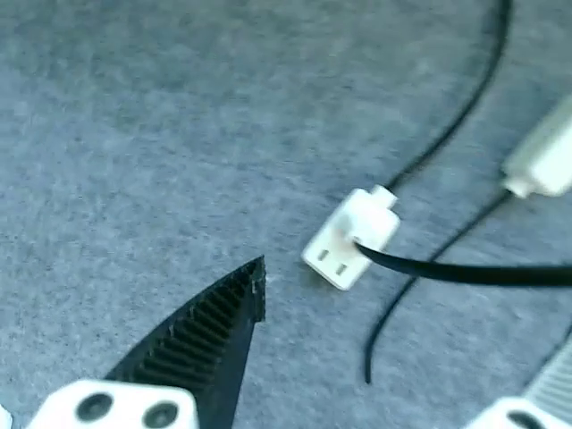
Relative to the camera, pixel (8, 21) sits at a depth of 26.7 centimeters.
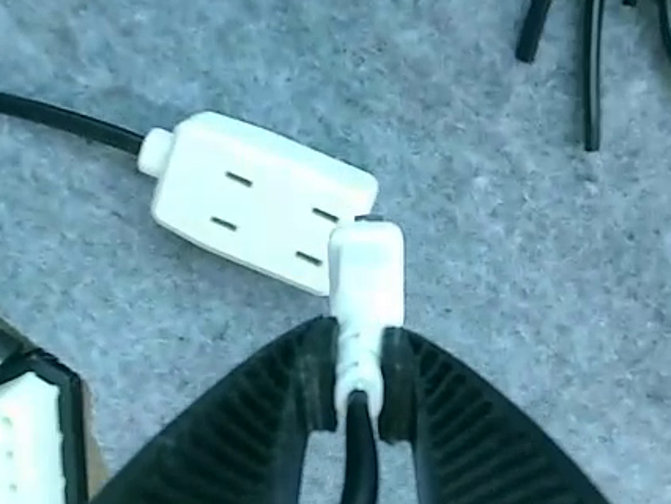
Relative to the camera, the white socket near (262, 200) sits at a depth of 16.9 centimeters.
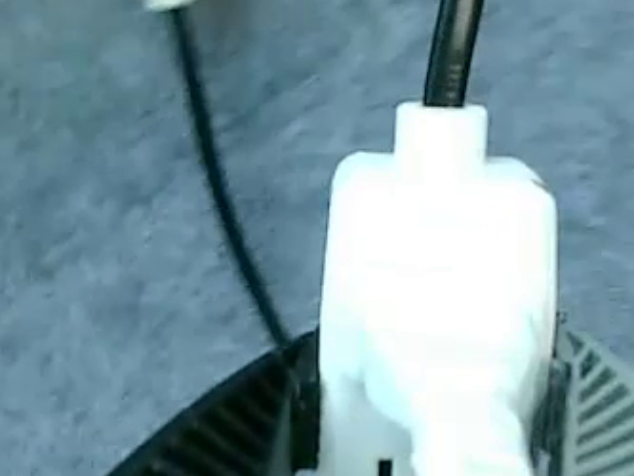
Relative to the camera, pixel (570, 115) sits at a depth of 18.0 centimeters.
